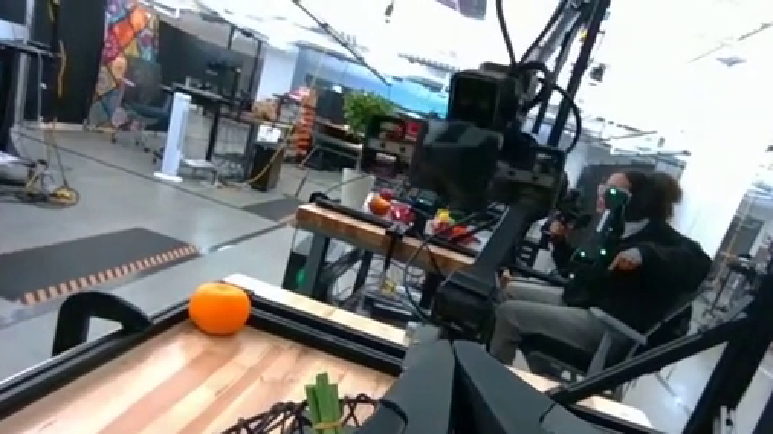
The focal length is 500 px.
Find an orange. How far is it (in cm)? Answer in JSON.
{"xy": [219, 307], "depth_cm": 64.8}
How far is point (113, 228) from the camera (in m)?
3.341
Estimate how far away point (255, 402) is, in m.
0.544
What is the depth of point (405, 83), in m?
5.259
